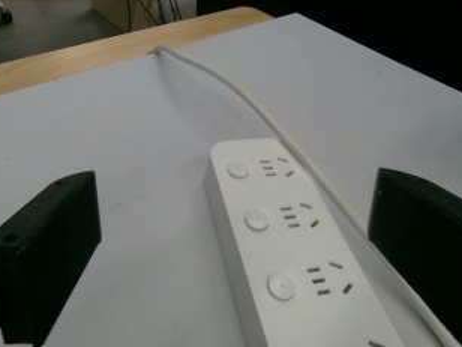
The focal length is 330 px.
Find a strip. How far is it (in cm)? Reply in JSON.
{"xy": [287, 242], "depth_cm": 18.9}
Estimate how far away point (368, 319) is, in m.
0.16
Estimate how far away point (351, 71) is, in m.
0.41
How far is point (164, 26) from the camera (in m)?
0.47
